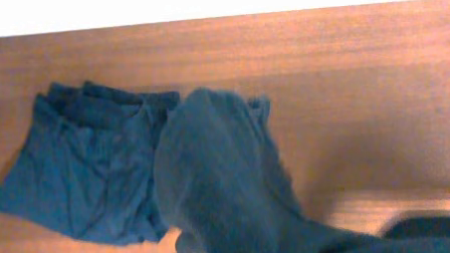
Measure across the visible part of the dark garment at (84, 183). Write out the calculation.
Actual size ≈ 26.8 cm
Edge pixels: (78, 238), (97, 84)
Size in pixels = √((97 − 78)² + (238 − 84)²) = 155 px
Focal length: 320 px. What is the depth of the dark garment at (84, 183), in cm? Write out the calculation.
Depth = focal length × actual size / size in pixels = 320 × 26.8 / 155 = 55.3 cm
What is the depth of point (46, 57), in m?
0.641
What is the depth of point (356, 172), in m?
0.536
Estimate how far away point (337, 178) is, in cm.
53.5
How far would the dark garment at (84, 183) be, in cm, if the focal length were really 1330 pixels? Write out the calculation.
Depth = focal length × actual size / size in pixels = 1330 × 26.8 / 155 = 230.0 cm
